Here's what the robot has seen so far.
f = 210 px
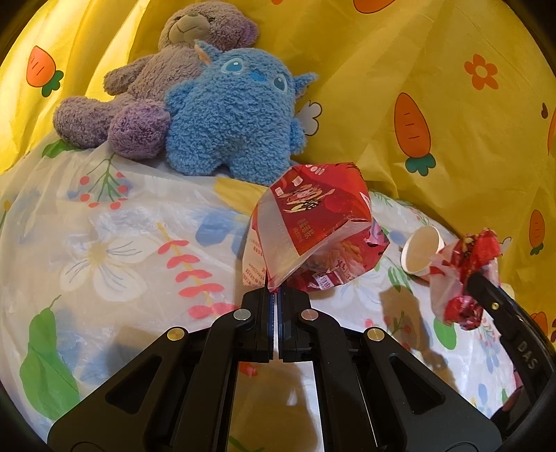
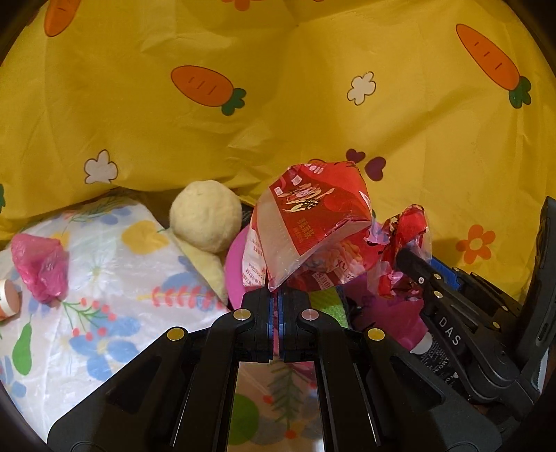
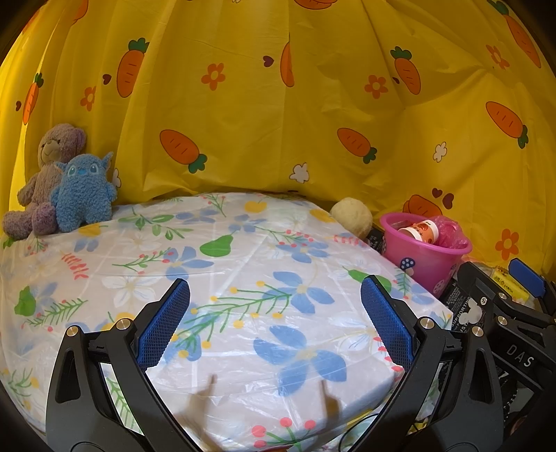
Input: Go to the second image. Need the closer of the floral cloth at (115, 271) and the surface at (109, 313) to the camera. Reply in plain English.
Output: It looks like the surface at (109, 313) is nearer.
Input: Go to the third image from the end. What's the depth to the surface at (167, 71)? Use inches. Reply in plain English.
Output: I'd estimate 10.0in.
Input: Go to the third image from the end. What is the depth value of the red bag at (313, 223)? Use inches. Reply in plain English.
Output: 4.0in or so.
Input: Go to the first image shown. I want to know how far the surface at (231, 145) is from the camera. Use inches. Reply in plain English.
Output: Maybe 9.5in.
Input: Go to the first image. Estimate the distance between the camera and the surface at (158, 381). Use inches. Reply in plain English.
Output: Approximately 1.6in.
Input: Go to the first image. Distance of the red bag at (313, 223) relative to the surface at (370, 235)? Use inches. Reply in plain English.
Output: 2.2in
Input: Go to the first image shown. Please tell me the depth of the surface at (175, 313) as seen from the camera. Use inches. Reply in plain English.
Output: I'd estimate 4.8in.
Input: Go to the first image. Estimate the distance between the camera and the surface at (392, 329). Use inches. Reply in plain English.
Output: Around 6.7in.
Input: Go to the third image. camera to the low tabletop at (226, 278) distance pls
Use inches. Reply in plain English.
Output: 12.3in or so.
